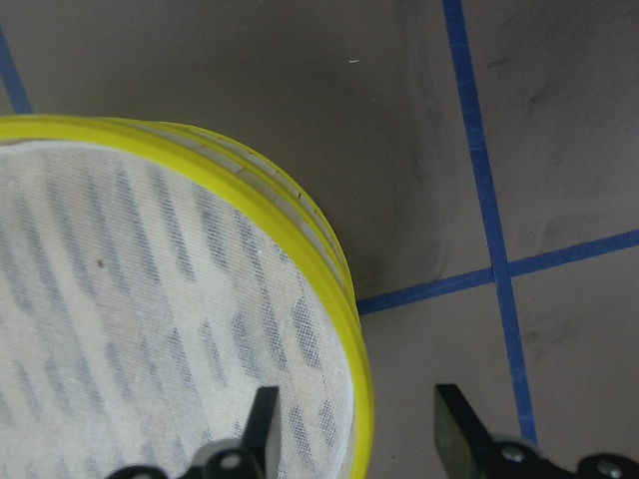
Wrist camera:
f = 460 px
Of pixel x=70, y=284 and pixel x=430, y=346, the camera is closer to pixel x=70, y=284.
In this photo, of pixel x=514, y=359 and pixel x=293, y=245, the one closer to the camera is pixel x=293, y=245.
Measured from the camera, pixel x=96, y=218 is 7.2 inches away.
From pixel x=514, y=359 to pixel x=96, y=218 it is 10.0 inches.
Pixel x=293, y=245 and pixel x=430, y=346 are 6.9 inches apart.
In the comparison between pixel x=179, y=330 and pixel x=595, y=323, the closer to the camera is pixel x=179, y=330.
